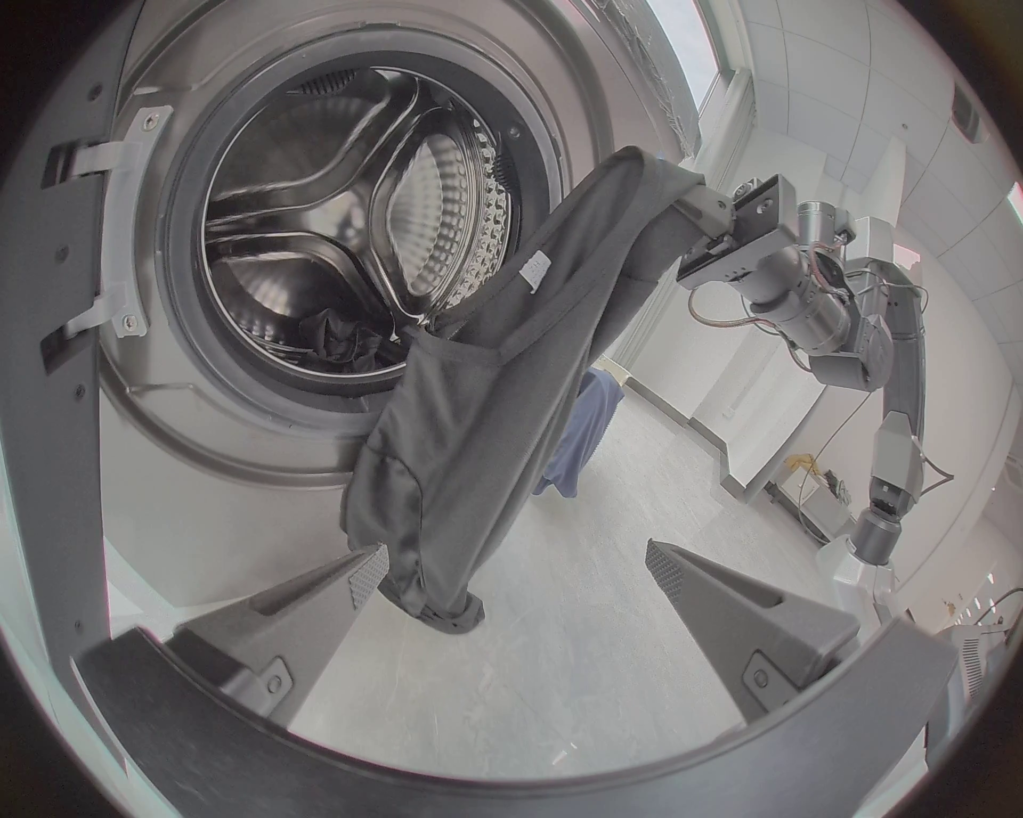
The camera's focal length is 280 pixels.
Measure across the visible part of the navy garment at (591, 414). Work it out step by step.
Real span ~ 30.6 cm
Edge pixels: (558, 490), (609, 373)
Span in the image = sqrt((609 - 558)**2 + (490 - 373)**2) = 128 px
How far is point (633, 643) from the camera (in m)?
0.444
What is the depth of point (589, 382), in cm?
59.8
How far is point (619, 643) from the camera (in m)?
0.437
